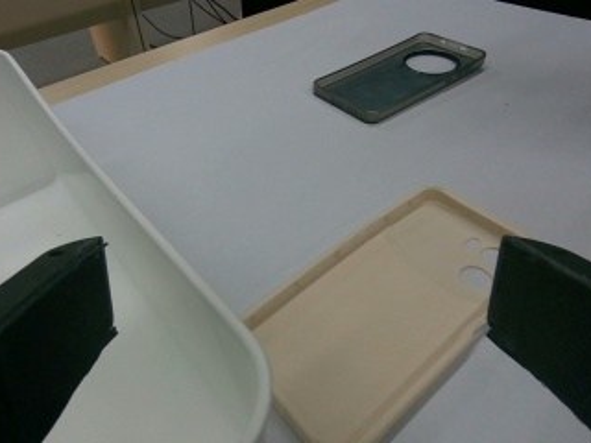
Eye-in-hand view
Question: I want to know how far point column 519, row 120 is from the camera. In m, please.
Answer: 0.349 m.

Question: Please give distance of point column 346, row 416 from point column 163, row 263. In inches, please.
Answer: 4.3 in.

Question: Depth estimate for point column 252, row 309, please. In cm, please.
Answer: 20.9 cm.

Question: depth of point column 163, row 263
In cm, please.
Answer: 13.1 cm.

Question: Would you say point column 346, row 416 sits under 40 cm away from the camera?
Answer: Yes.

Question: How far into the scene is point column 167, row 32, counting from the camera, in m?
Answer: 2.121 m.

